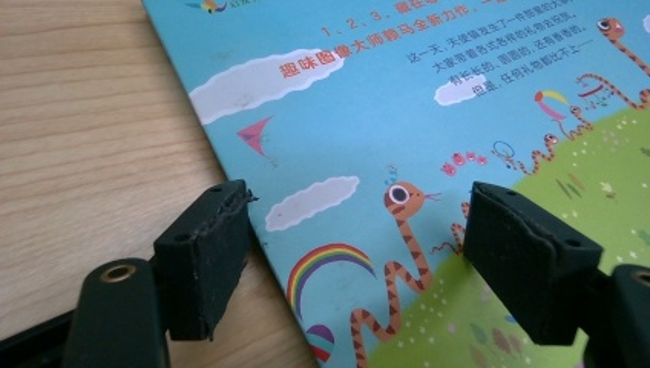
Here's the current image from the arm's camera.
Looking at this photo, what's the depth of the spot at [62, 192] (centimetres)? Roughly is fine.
10 centimetres

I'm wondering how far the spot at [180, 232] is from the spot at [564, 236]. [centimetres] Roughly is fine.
7 centimetres

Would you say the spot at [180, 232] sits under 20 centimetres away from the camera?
yes

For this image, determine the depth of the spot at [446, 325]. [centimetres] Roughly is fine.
8 centimetres

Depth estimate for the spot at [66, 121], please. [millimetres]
110 millimetres

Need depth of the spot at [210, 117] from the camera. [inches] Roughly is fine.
4 inches

